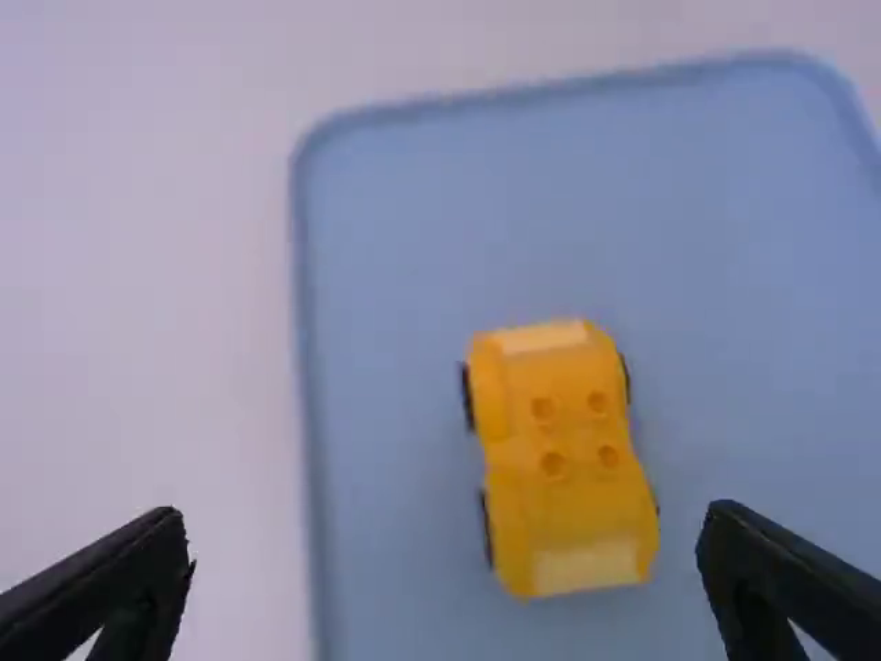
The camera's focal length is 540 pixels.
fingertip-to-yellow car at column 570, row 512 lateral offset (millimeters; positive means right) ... 35
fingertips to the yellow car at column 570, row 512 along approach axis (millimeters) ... 44
